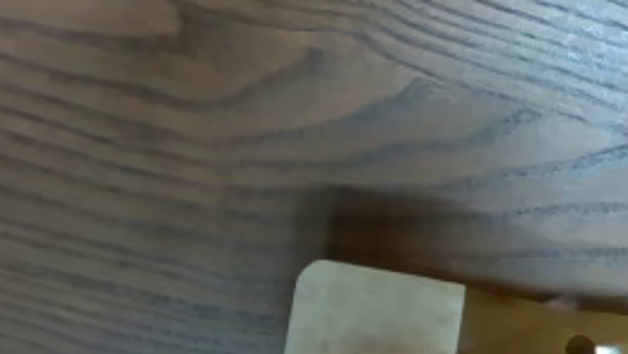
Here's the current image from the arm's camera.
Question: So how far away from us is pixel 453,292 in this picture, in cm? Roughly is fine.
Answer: 20

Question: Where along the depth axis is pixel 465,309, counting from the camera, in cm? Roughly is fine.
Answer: 20

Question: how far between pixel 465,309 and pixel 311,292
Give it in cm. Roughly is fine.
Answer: 4

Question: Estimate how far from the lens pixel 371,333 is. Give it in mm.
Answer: 201

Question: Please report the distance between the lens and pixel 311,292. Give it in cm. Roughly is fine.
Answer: 21

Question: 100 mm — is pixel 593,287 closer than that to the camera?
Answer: no

